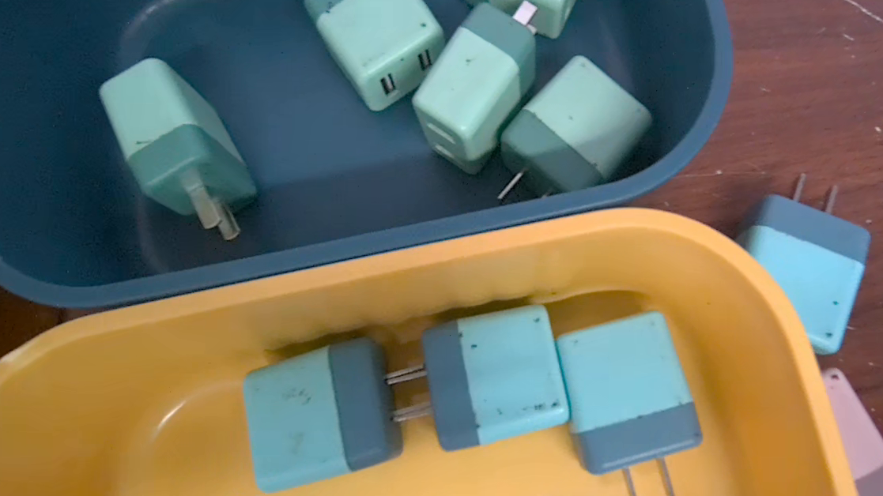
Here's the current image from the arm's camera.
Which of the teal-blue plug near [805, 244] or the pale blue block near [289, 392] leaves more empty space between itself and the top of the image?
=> the pale blue block
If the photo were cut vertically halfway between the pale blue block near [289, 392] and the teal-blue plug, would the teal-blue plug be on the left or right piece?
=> right
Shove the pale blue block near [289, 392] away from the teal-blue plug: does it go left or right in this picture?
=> left
